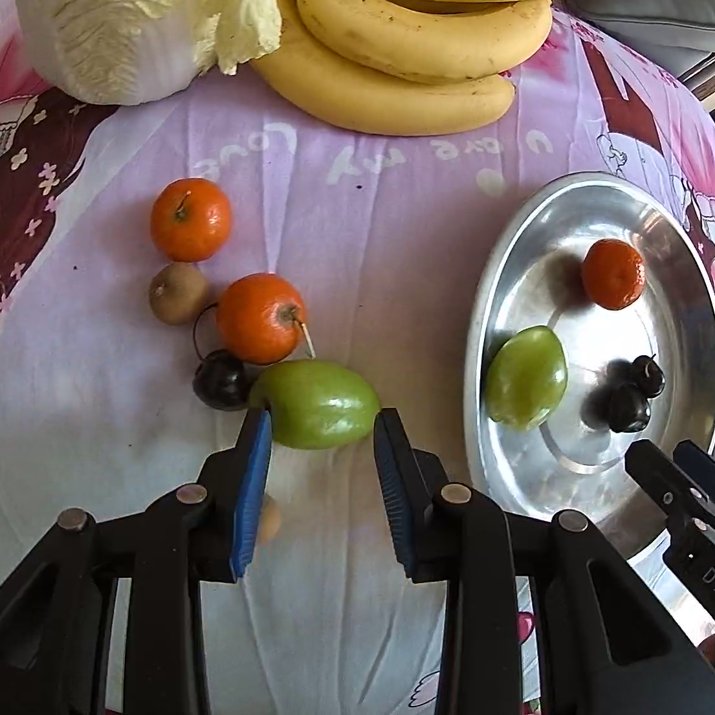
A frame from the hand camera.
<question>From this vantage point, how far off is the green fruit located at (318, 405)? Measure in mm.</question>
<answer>145</answer>
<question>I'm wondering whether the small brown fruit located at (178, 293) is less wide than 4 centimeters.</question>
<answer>yes</answer>
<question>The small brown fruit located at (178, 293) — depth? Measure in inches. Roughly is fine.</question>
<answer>6</answer>
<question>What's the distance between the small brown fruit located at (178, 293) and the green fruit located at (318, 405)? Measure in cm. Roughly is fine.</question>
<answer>7</answer>
